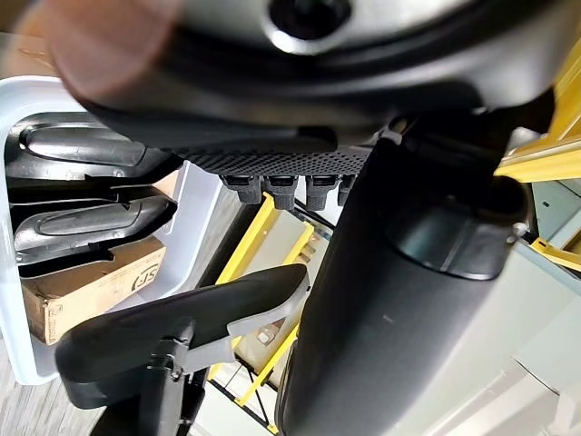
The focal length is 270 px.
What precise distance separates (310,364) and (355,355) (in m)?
0.016

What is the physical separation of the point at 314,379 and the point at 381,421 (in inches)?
0.86

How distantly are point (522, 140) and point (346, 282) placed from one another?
0.143 ft

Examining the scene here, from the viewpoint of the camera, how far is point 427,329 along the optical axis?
2.40 inches

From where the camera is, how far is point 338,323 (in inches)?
2.71

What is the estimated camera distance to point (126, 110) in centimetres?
5.3

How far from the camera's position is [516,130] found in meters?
0.048

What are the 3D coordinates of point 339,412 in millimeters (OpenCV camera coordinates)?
(10, 53, 80)

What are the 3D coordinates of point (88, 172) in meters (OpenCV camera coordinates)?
(-0.327, -0.089, 0.417)

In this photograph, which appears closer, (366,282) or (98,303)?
(366,282)

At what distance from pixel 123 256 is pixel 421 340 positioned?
63.1 centimetres

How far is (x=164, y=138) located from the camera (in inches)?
2.33

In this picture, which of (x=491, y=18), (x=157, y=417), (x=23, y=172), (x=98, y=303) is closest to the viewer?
(x=491, y=18)

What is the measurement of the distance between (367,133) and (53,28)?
0.180 feet

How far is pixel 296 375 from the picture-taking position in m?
0.087

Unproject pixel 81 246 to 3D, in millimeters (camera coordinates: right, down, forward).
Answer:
(-379, 27, 467)

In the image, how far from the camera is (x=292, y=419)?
3.66 inches

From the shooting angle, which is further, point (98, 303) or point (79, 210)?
point (98, 303)

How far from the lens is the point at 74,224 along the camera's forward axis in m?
0.422

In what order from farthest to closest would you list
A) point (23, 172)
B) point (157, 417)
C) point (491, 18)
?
point (23, 172) > point (157, 417) > point (491, 18)

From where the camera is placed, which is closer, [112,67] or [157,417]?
[112,67]

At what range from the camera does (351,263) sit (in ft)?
0.207

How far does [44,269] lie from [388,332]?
578 millimetres
